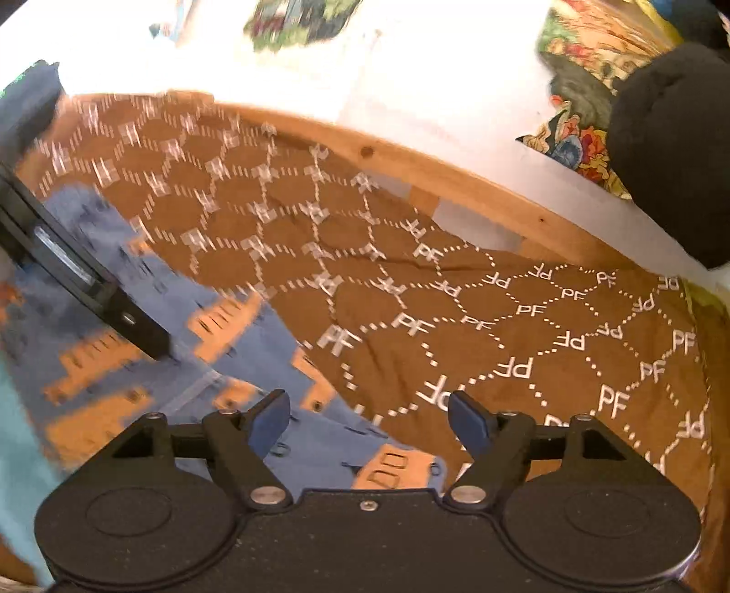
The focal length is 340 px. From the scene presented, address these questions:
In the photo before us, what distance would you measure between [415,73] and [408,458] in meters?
0.570

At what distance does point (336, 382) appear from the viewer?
26.4cm

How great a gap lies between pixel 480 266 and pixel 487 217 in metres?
0.107

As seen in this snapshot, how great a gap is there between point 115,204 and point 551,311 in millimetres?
496

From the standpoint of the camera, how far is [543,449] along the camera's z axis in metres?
0.082

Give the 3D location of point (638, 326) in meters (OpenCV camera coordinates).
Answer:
(0.300, 0.014, 0.295)

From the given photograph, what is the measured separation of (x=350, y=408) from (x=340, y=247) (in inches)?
8.70

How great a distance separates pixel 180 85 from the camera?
1.884 feet

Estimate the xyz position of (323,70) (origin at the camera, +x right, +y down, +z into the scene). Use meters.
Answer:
(-0.086, -0.449, 0.503)

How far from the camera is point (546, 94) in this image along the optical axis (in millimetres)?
420

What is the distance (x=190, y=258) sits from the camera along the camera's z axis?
0.315 metres

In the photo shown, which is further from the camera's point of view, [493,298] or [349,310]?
[493,298]

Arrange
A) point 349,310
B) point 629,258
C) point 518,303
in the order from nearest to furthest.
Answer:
point 349,310 < point 518,303 < point 629,258

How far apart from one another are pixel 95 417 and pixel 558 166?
0.647 meters

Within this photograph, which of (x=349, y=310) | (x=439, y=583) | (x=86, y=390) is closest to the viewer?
(x=439, y=583)

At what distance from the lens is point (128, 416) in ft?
0.537

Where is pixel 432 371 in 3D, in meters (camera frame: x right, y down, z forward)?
(0.050, 0.046, 0.270)

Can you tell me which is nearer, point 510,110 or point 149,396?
point 149,396

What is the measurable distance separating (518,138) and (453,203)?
169 mm

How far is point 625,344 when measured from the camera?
0.283 m

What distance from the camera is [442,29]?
423 mm

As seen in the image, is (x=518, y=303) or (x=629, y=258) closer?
(x=518, y=303)

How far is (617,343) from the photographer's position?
28.6 centimetres
